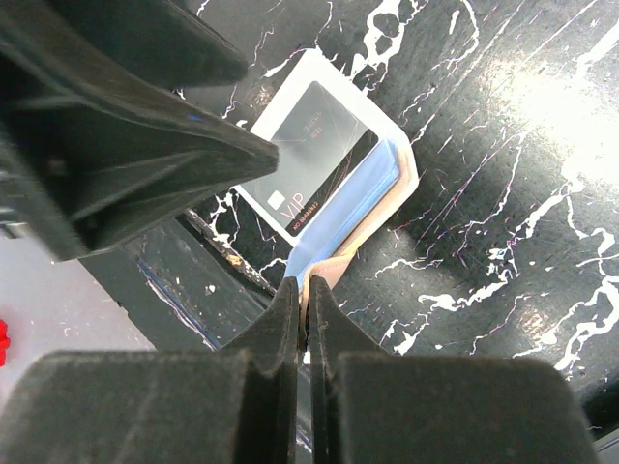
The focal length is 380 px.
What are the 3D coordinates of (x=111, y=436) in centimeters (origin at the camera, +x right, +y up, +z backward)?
(-1.5, -1.6, -2.9)

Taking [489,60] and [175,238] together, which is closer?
[489,60]

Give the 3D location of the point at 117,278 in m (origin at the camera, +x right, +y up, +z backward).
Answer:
(-0.180, -0.040, -0.353)

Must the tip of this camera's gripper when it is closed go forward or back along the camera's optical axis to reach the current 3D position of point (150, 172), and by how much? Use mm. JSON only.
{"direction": "back", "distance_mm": 26}

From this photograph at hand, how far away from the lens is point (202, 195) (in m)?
0.148

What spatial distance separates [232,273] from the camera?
0.297 meters

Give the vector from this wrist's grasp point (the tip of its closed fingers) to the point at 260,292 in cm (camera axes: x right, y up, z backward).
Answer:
(-3.6, -2.3, -14.0)

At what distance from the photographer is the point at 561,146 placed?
0.187 m

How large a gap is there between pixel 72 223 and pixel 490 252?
19.9 centimetres

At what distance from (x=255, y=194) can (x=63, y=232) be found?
15.3 centimetres

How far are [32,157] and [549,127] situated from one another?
0.701 feet

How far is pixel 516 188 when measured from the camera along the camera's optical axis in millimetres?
199

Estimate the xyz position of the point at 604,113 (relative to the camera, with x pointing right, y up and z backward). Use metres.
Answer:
(0.139, 0.058, -0.177)

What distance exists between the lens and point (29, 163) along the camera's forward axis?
9.0cm

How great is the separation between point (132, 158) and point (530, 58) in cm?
18.8

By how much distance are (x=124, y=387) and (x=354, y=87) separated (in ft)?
0.723

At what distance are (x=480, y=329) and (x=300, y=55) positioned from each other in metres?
0.198

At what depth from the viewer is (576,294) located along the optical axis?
0.196m

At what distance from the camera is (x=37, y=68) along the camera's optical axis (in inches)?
2.92

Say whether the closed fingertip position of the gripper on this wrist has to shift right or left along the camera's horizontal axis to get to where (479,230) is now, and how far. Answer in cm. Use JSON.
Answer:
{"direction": "right", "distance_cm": 9.6}

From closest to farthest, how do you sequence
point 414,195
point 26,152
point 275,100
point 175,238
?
point 26,152, point 414,195, point 275,100, point 175,238

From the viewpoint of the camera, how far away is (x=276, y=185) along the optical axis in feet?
0.826

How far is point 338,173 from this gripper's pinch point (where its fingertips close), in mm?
103

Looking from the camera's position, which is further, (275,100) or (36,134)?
(275,100)

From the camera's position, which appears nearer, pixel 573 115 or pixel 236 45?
pixel 573 115

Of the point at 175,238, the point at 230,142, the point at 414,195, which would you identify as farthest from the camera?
the point at 175,238

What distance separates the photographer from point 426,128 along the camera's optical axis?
0.212 m
